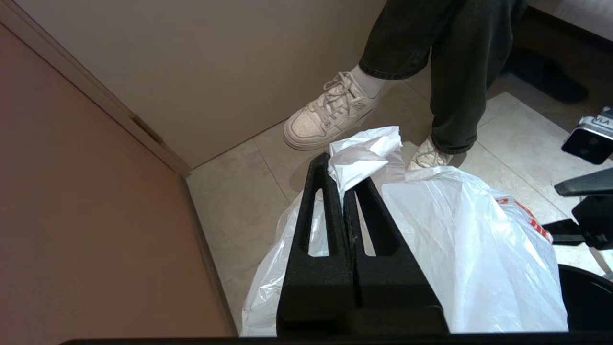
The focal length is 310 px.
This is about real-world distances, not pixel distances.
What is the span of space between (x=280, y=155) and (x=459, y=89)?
544mm

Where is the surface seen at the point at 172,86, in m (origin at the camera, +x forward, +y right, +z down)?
(0.750, -0.325, -0.221)

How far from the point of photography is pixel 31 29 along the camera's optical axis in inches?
21.05

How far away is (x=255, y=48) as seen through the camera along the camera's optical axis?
786 millimetres

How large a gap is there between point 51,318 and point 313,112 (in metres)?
0.535

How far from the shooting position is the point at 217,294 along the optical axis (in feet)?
2.408

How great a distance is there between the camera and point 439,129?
0.749 m

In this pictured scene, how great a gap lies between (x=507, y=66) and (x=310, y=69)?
2.092ft

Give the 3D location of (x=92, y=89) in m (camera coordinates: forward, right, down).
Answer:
(0.645, -0.448, -0.185)

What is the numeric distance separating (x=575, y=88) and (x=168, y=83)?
3.654ft

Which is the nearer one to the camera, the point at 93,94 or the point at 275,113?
the point at 93,94

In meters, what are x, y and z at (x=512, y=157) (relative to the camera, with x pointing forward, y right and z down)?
(0.821, 0.546, -0.055)

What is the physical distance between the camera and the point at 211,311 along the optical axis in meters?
0.655

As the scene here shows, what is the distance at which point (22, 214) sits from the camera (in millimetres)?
343

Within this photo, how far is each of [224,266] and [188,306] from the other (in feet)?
0.795

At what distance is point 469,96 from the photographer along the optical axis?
61.8cm

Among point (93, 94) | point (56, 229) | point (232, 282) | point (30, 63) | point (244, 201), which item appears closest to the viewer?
point (56, 229)

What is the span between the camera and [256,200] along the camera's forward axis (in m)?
0.907

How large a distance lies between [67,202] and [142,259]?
0.147 m

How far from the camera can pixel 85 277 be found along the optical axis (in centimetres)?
36.9

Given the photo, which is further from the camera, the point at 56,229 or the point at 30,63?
the point at 30,63

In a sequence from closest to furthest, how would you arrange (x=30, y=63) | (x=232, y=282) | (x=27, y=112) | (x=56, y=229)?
(x=56, y=229) → (x=27, y=112) → (x=30, y=63) → (x=232, y=282)
